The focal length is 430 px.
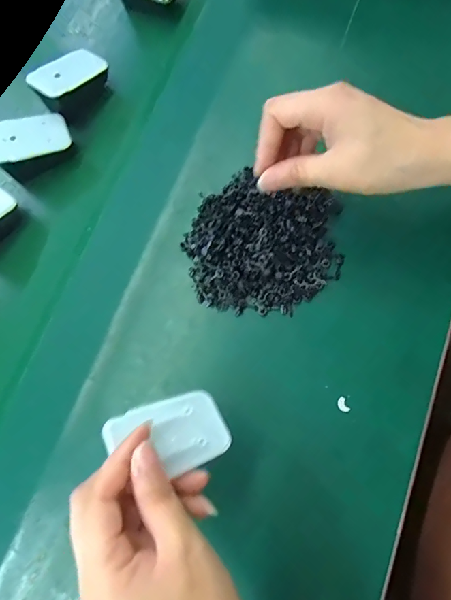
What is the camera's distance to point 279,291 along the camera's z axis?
335 mm

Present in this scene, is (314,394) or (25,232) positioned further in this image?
(25,232)

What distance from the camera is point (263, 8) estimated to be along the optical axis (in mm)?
415

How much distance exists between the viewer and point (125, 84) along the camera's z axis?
0.423m

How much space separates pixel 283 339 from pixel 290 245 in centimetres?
7.4

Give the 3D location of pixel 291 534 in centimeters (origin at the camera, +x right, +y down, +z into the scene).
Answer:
(4.6, 16.2, 29.6)

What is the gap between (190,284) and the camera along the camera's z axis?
0.349m

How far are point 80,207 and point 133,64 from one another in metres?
0.160

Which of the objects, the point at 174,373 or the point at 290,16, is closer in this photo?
the point at 174,373

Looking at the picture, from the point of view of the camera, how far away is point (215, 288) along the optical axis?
1.123 feet

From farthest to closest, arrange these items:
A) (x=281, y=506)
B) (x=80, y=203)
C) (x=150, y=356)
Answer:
(x=80, y=203) > (x=150, y=356) > (x=281, y=506)

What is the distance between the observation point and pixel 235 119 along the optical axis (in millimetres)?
396

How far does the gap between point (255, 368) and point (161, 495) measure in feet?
0.438

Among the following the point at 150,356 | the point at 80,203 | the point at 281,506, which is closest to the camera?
the point at 281,506

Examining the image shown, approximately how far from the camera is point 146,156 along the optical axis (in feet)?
1.297

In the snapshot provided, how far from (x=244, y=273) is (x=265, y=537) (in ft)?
0.620

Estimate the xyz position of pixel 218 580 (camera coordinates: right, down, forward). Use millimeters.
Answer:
(-3, 134, 205)

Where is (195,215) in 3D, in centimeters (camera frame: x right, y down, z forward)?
(-2.5, -7.2, 36.5)

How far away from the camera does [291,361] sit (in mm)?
327

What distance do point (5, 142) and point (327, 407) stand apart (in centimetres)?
34.5

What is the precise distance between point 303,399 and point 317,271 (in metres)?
0.100

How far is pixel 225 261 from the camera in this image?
0.341m
